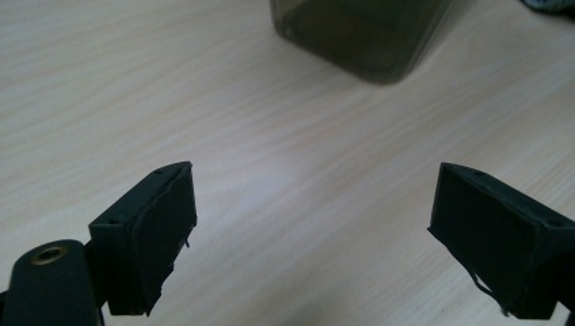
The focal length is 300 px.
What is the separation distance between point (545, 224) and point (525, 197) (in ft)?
0.038

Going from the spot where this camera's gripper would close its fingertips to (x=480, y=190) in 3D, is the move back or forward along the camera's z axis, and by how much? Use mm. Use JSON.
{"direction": "back", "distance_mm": 38}

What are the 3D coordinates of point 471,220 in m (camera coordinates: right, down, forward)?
(0.049, 0.015, 0.078)

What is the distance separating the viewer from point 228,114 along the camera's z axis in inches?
7.91

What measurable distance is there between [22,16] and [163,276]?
0.319 metres

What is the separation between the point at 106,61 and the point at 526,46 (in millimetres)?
352

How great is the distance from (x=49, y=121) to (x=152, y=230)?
0.184 m

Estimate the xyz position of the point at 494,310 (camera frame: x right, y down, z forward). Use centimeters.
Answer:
(9.9, 7.0, 13.9)

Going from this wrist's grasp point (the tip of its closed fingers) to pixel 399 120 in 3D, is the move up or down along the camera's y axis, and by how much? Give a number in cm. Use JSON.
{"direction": "up", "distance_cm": 3.7}

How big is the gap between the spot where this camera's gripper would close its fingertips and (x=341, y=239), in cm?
5.6

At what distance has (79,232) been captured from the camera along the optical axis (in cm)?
15.2

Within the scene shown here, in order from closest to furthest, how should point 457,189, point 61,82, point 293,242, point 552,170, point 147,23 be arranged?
1. point 457,189
2. point 293,242
3. point 552,170
4. point 61,82
5. point 147,23

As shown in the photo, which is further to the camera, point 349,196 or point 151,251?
point 349,196

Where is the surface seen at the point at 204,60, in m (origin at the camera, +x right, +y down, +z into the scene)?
(-0.066, -0.081, 0.232)

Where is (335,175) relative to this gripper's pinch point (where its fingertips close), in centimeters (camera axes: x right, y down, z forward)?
(1.9, 0.0, 6.3)

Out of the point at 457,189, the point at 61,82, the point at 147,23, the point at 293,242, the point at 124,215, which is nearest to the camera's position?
the point at 124,215

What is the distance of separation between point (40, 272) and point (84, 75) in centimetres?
21.5

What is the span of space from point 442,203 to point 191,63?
0.208 metres

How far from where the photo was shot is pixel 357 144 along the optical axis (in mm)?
190

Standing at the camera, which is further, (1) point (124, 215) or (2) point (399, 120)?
(2) point (399, 120)

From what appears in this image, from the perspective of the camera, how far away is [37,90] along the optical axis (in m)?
0.209

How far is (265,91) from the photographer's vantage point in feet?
0.704

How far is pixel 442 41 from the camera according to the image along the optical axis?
25.6 cm

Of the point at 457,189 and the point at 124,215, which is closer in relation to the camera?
the point at 124,215

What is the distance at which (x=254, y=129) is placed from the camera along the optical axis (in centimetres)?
19.4

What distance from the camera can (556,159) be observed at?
0.188 m

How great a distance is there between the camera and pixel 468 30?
0.873 ft
